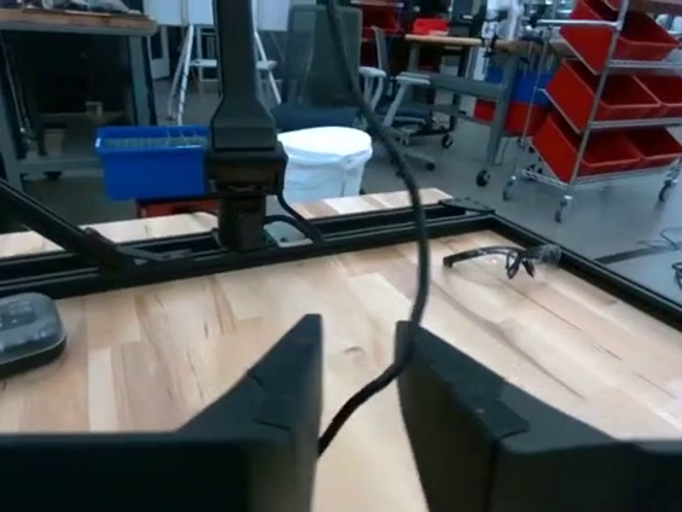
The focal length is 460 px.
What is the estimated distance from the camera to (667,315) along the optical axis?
48.7cm

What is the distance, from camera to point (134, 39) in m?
1.969

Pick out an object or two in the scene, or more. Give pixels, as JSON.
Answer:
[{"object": "cord", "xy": [421, 270]}]

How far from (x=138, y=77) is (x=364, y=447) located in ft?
7.401

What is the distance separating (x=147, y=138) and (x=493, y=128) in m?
2.468

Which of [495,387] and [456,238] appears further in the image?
[456,238]

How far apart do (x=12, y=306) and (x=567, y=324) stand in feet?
1.680

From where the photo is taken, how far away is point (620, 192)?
11.545ft

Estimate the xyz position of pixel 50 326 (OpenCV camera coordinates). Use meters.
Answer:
(-0.234, 0.057, 0.355)

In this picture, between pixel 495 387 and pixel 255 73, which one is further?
pixel 255 73

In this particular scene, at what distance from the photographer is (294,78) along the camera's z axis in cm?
288.9

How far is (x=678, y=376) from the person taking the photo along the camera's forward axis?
0.412m

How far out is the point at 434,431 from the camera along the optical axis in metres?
0.081

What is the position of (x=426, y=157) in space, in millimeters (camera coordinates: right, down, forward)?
(711, -825, 3888)

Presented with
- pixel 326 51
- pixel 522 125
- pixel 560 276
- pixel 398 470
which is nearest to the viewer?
pixel 398 470

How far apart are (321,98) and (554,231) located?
161.2 cm

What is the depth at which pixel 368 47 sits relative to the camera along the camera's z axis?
3704 mm

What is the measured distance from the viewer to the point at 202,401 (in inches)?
13.22
